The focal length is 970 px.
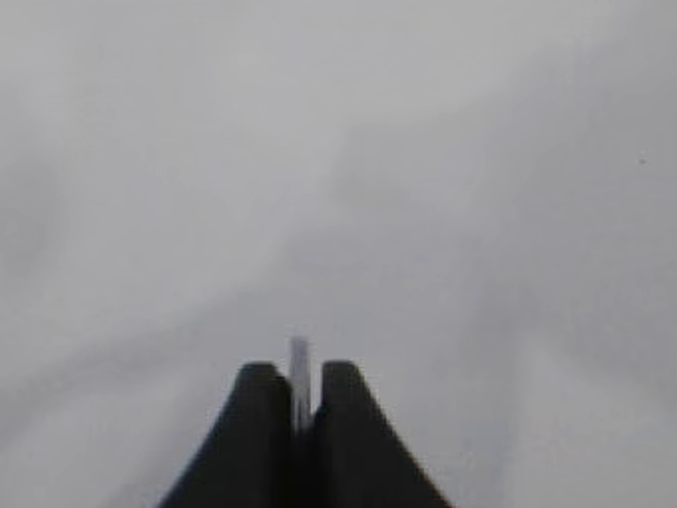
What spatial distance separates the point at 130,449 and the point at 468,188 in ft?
0.408

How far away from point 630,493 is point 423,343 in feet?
0.207

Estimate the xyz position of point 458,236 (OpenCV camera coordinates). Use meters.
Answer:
(0.033, -0.005, 0.270)

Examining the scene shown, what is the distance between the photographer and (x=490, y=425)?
24.4 cm

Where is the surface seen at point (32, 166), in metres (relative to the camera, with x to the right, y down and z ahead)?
(-0.114, -0.033, 0.360)

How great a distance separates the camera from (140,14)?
37.0 centimetres

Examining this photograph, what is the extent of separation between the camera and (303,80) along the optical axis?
12.62 inches

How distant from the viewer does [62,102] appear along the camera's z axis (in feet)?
1.205

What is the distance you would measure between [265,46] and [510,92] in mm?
94

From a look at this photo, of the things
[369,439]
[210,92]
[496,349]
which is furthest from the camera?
[210,92]

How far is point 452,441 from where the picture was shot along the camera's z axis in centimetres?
24.6

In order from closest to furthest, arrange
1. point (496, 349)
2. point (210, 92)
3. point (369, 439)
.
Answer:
point (369, 439)
point (496, 349)
point (210, 92)

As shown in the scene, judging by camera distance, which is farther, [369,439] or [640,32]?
[640,32]

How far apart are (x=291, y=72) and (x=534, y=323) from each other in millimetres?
126

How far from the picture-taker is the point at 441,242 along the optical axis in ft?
0.888

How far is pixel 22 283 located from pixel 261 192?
3.78 inches

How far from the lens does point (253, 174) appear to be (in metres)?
0.311

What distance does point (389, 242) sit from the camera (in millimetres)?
277

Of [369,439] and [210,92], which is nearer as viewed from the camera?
[369,439]

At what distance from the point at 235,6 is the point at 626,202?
0.166 metres

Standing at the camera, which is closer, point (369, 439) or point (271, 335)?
point (369, 439)

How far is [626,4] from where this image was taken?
11.07 inches

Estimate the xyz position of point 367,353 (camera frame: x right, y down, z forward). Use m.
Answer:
(0.008, 0.027, 0.265)
